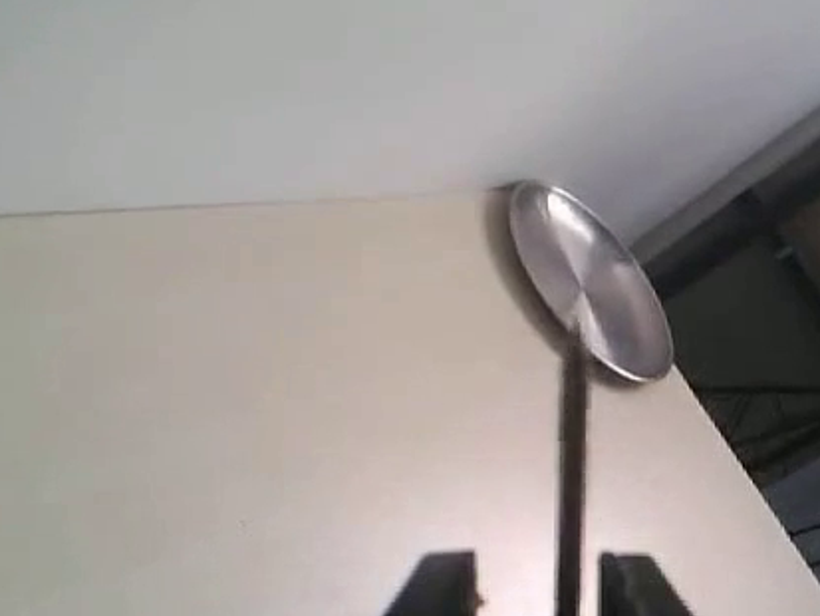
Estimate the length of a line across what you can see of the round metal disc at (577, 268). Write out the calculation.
Physical span ≈ 20.1 cm
Edges: (511, 196), (668, 367)
Apparent span = √((668 − 511)² + (367 − 196)²) = 232 px
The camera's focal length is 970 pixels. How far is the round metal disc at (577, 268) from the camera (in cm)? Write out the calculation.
Depth = focal length × physical span / apparent span = 970 × 20.1 / 232 = 84.0 cm
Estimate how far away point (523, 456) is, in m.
0.621
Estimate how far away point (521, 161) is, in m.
0.785
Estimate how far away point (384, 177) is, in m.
0.638
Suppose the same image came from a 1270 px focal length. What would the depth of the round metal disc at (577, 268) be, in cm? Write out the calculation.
Depth = focal length × physical span / apparent span = 1270 × 20.1 / 232 = 110.0 cm
